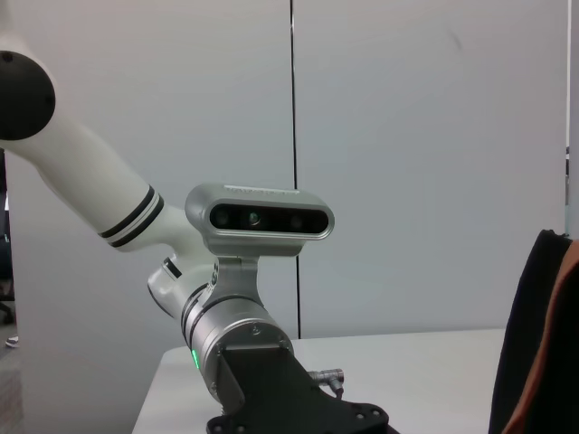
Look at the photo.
> So how far away from us is the spot at 513,249 in this picture?
About 87.1 cm.
> Distance between the spot at 384,364 and the spot at 462,410 please
About 14.6 cm.
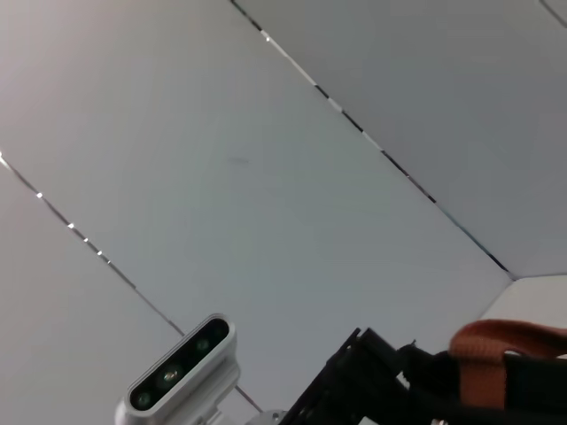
> So how far away from us is the spot at 433,196 in this picture?
About 86.3 cm.
> Distance between the spot at 408,266 and the spot at 548,284 please
About 20.1 cm.
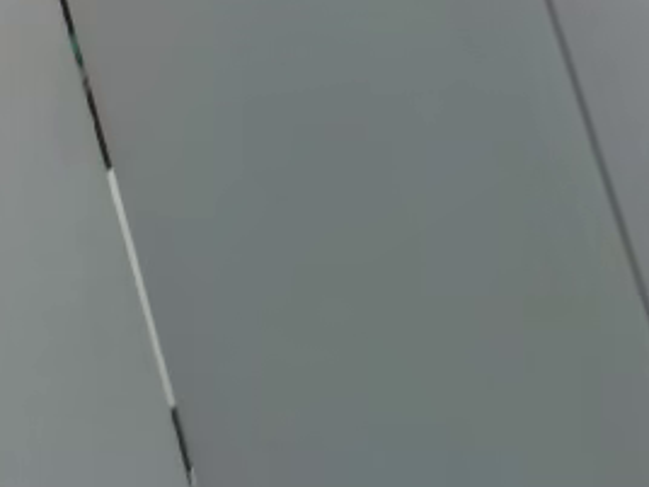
> So how far away from us is the spot at 282,350 in this picture?
About 90.1 cm.
> Distance between the grey panelled wall at pixel 320,161 and the spot at 107,388 please
About 23.6 cm.
